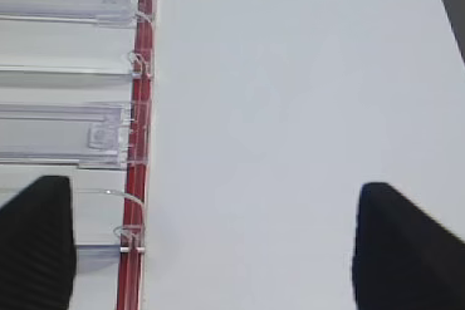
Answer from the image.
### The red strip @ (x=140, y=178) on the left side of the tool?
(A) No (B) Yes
(B)

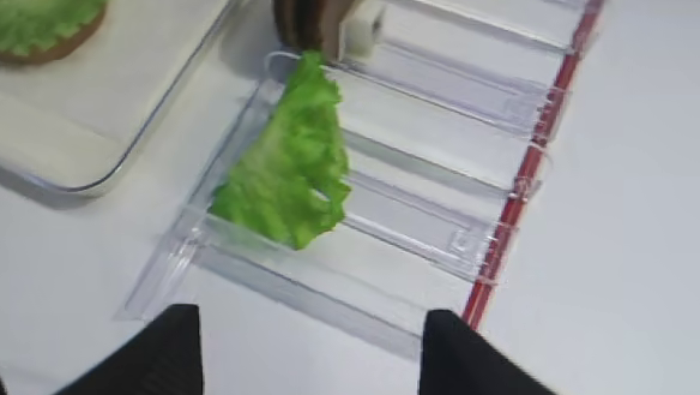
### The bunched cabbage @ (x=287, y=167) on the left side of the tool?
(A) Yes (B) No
(A)

